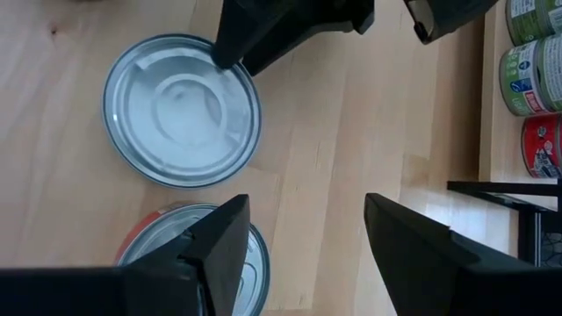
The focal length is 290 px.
> Out of the surface at (373, 205) and the surface at (241, 39), which one is the farther away?
surface at (241, 39)
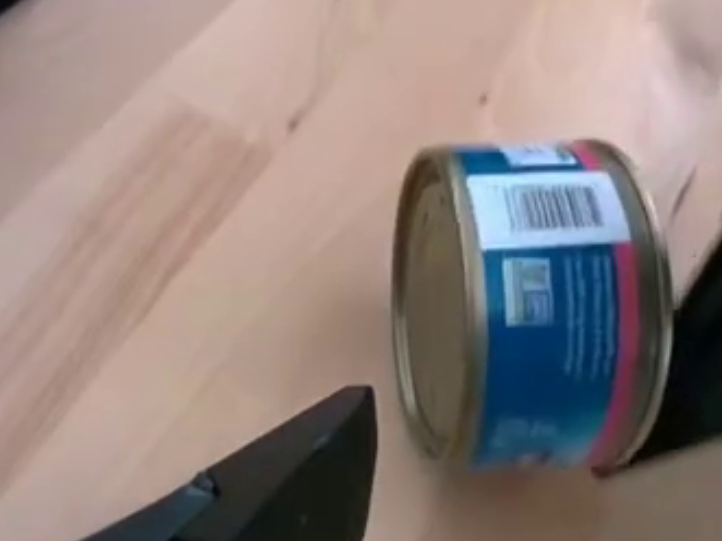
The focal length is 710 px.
> Out of the surface at (415, 70) and the surface at (64, 385), which one is the farther away?
surface at (415, 70)
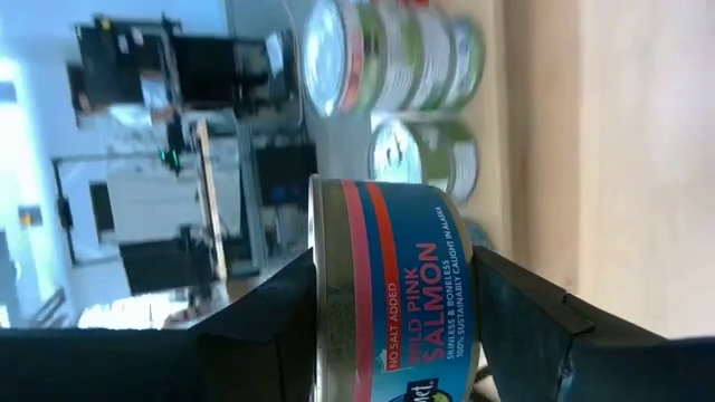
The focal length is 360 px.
> Out of the surface at (356, 316) and the surface at (148, 181), which one is the farther away?
surface at (148, 181)
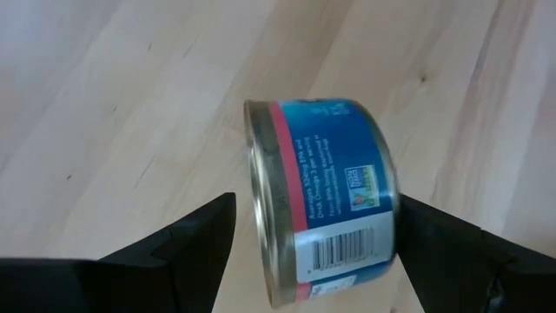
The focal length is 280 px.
> Out of the surface at (116, 169) and the surface at (251, 123), which one is the farther away?
surface at (116, 169)
